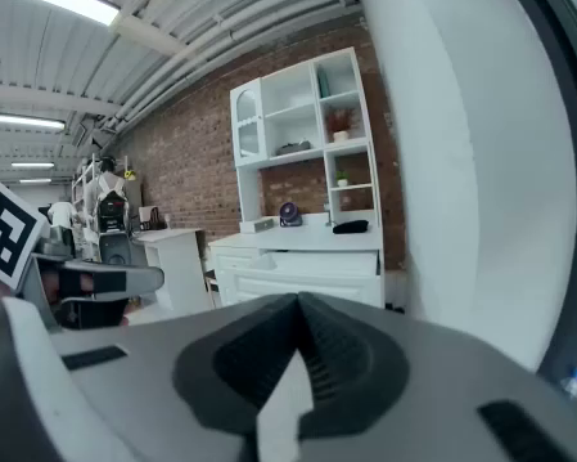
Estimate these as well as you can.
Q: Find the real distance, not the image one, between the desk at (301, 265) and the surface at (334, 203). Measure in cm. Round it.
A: 48
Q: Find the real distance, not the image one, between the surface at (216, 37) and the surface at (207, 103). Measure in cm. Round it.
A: 72
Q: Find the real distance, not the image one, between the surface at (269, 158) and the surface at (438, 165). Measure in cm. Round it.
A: 108
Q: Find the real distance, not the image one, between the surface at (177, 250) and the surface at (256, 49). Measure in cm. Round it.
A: 222
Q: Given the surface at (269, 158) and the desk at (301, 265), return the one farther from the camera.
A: surface at (269, 158)
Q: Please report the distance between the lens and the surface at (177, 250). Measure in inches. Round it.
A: 74
